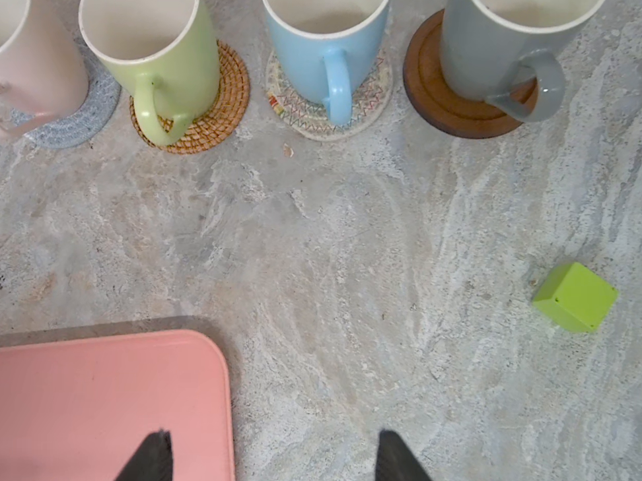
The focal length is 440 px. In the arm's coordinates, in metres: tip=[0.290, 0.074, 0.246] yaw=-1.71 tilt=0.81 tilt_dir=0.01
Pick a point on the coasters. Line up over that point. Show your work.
Coasters: pixel (200, 132)
Spot straight below the gripper: (317, 390)
Offset right in the picture ≈ -0.093 m
Offset up in the picture ≈ 0.186 m
Picture right, in the arm's axes = (cos(yaw), sin(yaw)) = (cos(-1.71), sin(-1.71)) = (-0.139, -0.990)
Picture up, in the arm's axes = (-sin(yaw), cos(yaw)) = (0.990, -0.139)
Move = offset right × picture right + offset up × picture up = -0.093 × (-0.139, -0.990) + 0.186 × (0.990, -0.139) = (0.197, 0.066) m
Goal = tip + move = (0.290, 0.074) + (0.197, 0.066) = (0.487, 0.140) m
Distance to move = √(0.197² + 0.066²) = 0.208 m
Lined up already (within 0.02 m)? 0.208 ≥ 0.02, so no
